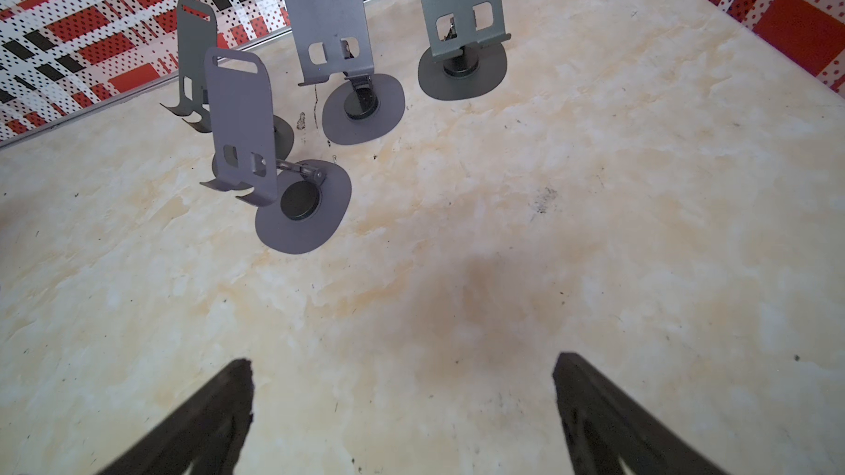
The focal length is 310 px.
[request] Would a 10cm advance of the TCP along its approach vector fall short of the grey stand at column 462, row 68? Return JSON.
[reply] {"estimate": true}
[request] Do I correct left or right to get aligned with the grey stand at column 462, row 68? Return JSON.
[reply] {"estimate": "right"}
